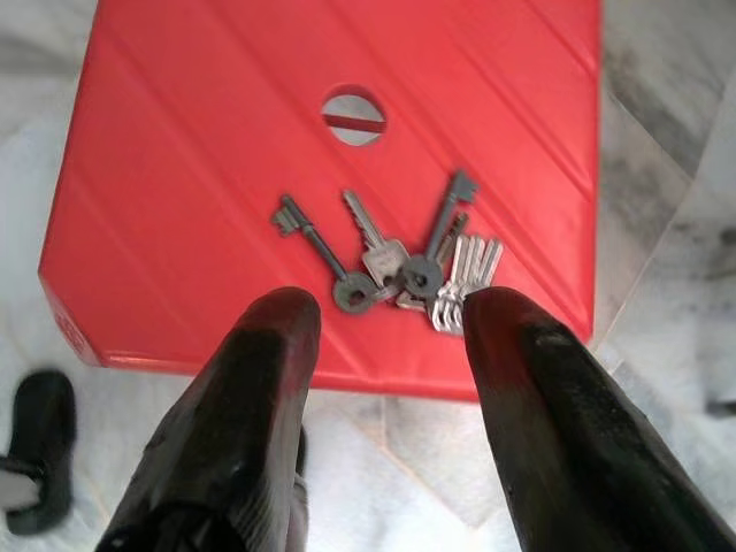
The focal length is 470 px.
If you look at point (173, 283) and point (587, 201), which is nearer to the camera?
point (173, 283)

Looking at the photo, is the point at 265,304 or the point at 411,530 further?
the point at 411,530

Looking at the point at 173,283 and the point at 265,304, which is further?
the point at 173,283

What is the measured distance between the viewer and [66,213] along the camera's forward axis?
0.684 feet

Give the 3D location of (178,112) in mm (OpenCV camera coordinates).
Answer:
(-91, -77, 222)

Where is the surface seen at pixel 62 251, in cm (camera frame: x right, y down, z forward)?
(-13.7, -0.9, 20.6)

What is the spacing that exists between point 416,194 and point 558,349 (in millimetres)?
169

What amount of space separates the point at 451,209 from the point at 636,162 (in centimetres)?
69.5

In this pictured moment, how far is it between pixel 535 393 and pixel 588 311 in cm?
19.3

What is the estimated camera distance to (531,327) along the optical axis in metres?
0.075

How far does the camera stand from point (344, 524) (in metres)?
0.624

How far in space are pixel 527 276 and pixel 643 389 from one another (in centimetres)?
62.1

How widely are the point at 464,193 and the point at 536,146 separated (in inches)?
2.02

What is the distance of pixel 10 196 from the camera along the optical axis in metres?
0.634

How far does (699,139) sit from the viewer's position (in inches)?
31.31

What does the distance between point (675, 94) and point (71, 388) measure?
105.6 centimetres

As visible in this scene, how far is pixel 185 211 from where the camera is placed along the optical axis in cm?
21.4

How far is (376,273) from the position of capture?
8.52 inches

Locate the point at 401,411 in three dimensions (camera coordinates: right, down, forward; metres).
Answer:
(0.047, 0.198, 0.655)

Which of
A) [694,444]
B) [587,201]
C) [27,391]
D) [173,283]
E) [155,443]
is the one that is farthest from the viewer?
[694,444]

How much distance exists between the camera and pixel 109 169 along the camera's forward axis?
0.701ft

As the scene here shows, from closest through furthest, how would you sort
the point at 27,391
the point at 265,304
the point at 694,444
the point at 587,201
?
the point at 265,304
the point at 587,201
the point at 27,391
the point at 694,444

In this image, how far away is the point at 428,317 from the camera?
8.62 inches
